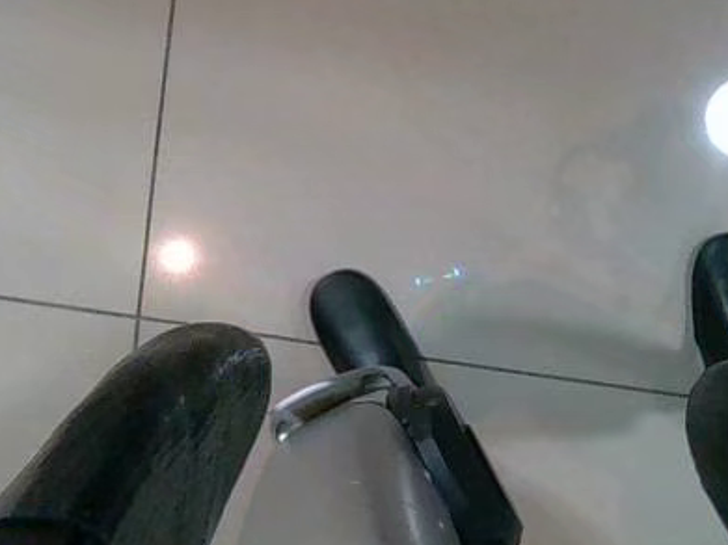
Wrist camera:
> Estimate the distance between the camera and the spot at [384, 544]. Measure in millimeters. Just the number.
189
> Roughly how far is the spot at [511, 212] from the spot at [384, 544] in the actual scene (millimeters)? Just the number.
458
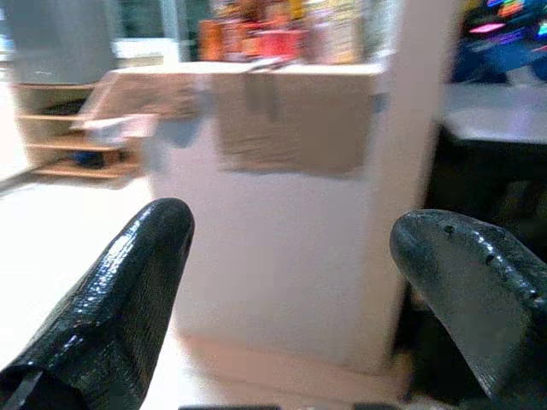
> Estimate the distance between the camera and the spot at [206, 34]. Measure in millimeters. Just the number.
1115
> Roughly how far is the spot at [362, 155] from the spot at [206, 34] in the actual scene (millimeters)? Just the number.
715
